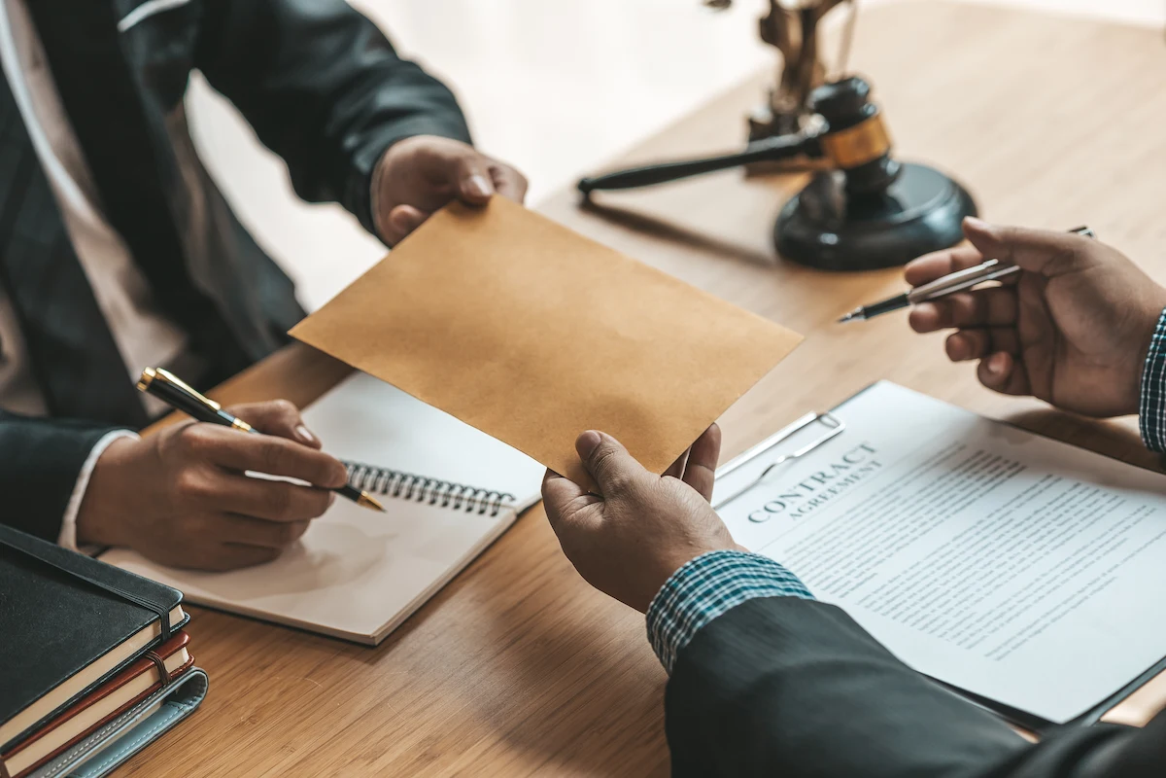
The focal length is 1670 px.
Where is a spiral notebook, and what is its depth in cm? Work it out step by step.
Position in the image: (367, 545)
Endpoints: (217, 608), (503, 443)
Apparent size = sqrt((503 - 217)**2 + (608 - 443)**2) = 330 px
Physical size ~ 17.0 cm
Depth = focal length * physical size / apparent size = 1670 * 17.0 / 330 = 86.0 cm
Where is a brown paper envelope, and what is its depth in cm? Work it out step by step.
Position in the image: (547, 337)
Endpoints: (337, 296), (760, 375)
Apparent size = sqrt((760 - 337)**2 + (375 - 296)**2) = 430 px
Physical size ~ 21.1 cm
Depth = focal length * physical size / apparent size = 1670 * 21.1 / 430 = 81.9 cm
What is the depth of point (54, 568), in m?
0.79
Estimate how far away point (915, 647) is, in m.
0.74
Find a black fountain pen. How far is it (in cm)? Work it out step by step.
Position in the image: (220, 416)
Endpoints: (142, 372), (383, 510)
Apparent size = sqrt((383 - 142)**2 + (510 - 372)**2) = 278 px
Physical size ~ 13.9 cm
Depth = focal length * physical size / apparent size = 1670 * 13.9 / 278 = 83.5 cm
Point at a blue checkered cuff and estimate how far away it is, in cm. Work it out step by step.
Position in the image: (712, 596)
Endpoints: (648, 626), (780, 565)
Apparent size = sqrt((780 - 648)**2 + (626 - 565)**2) = 145 px
Physical size ~ 6.2 cm
Depth = focal length * physical size / apparent size = 1670 * 6.2 / 145 = 71.4 cm
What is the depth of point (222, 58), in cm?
116.4
